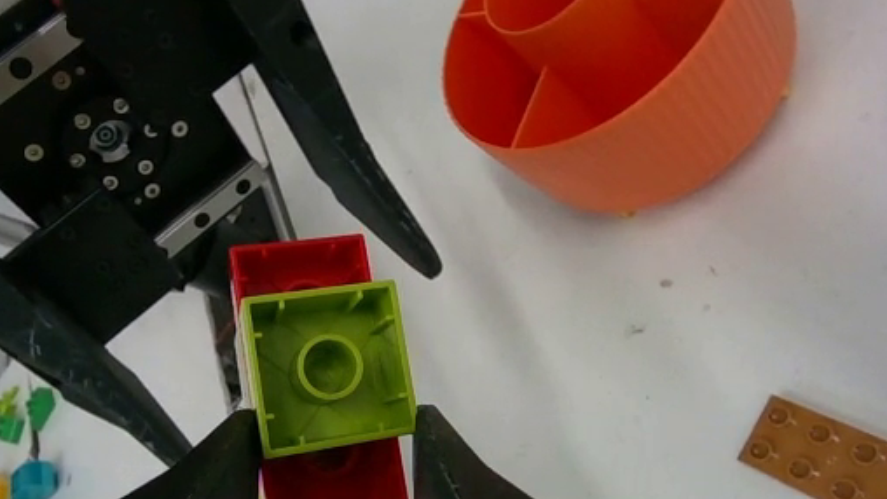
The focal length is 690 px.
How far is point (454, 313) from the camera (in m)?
0.435
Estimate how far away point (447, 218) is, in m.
0.463
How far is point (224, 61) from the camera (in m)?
0.217
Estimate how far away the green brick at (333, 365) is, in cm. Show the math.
Actual size ~ 3.1 cm
Endpoints: (252, 379), (405, 353)
Apparent size = sqrt((405 - 252)**2 + (379 - 353)**2) = 155 px
Depth = focal length * actual size / apparent size = 690 * 3.1 / 155 = 13.8 cm
